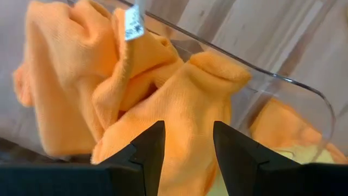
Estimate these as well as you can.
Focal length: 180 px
The range from the camera to the crumpled orange towels seen at (124,92) is 5.8 inches.
Centering the claw on the crumpled orange towels seen at (124,92) means moving it 2.1 inches left and 0.4 inches up.
